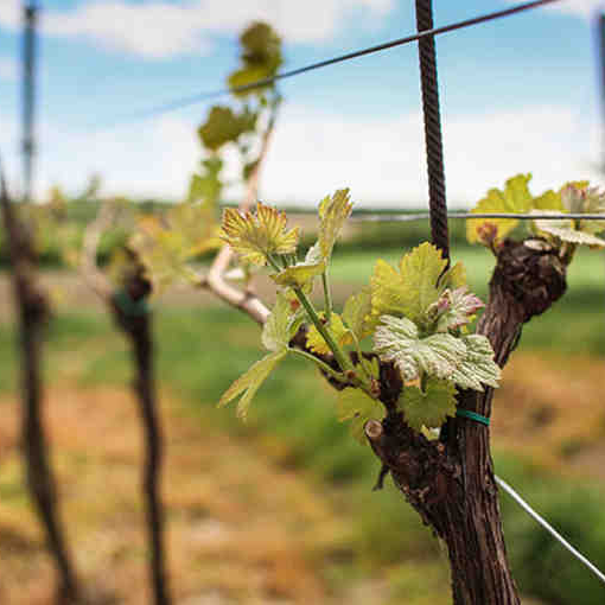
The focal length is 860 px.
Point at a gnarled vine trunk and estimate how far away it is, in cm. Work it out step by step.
Location: (32, 392)
Endpoints: (0, 171), (61, 602)
Span in the image = √((61 - 0)² + (602 - 171)²) = 435 px
Actual span ≈ 71.5 cm
Depth = focal length · actual span / span in the image = 860 · 71.5 / 435 = 141.4 cm
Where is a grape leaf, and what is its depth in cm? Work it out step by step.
Location: (416, 349)
Endpoints: (374, 335), (458, 363)
Span in the image = √((458 - 374)² + (363 - 335)²) = 89 px
Actual span ≈ 6.2 cm
Depth = focal length · actual span / span in the image = 860 · 6.2 / 89 = 59.9 cm
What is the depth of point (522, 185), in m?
0.670
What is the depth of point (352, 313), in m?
0.623
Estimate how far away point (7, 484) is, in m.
1.835
